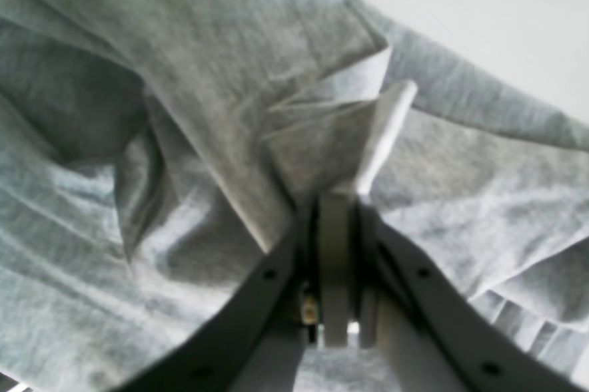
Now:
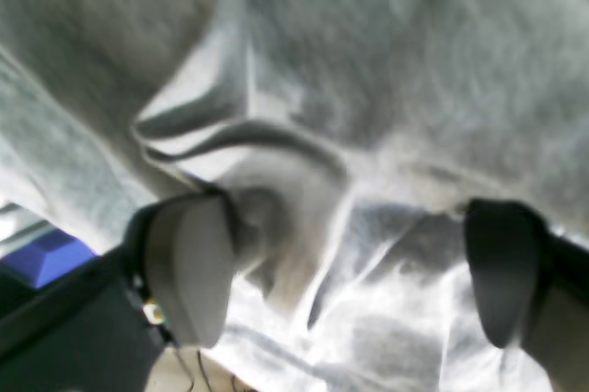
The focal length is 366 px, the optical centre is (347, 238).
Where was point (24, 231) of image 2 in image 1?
out of view
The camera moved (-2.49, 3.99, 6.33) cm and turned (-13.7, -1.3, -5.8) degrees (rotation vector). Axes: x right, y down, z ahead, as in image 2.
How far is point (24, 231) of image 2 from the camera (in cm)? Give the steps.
Match in image 1: out of view, so can't triangulate
Depth ≈ 25.8 cm
